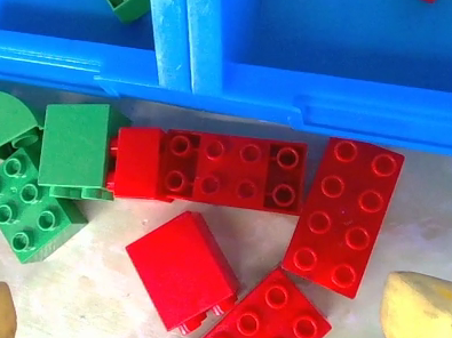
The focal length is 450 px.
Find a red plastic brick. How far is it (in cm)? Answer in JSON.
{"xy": [343, 210], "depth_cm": 18.5}
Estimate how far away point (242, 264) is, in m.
0.209
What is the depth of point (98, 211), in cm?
22.7
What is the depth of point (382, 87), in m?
0.161
